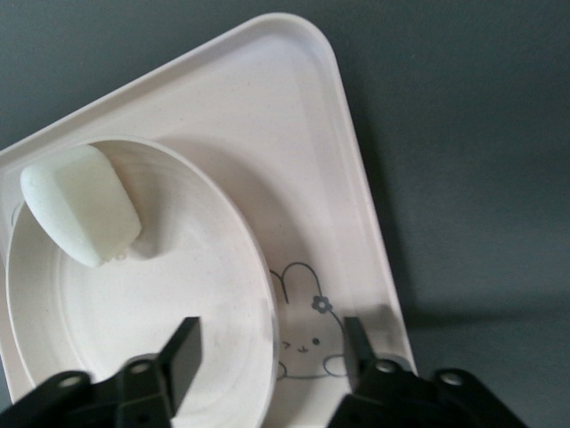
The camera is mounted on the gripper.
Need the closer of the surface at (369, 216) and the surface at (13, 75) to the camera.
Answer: the surface at (369, 216)
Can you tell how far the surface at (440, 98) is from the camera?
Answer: about 15.4 cm
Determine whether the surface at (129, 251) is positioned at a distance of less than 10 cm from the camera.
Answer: no
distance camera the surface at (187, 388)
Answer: about 14.1 cm
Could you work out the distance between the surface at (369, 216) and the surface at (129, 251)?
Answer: about 15.3 cm
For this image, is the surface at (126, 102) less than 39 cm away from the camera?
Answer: yes
